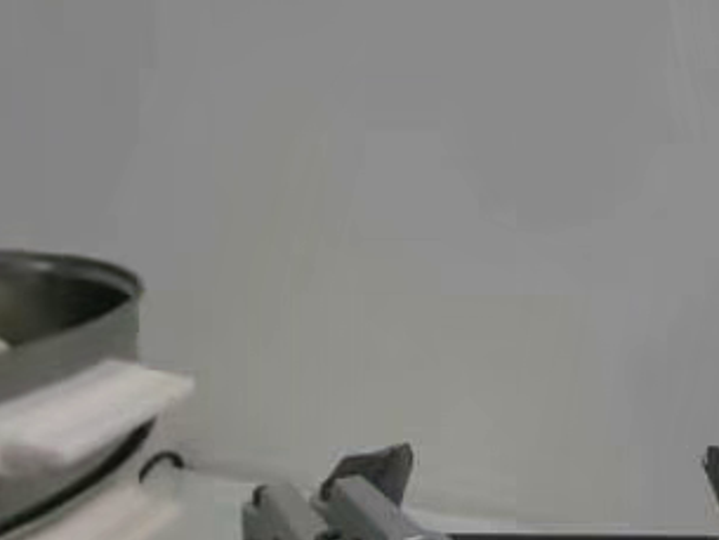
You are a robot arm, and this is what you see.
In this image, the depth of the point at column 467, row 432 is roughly 60.5 cm.
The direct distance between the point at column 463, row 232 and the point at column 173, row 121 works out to 25.8 cm.
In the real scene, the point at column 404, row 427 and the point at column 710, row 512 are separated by 24.8 cm, point to point.
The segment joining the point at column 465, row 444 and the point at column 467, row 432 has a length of 1.1 cm.
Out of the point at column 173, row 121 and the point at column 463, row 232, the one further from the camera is the point at column 173, row 121.
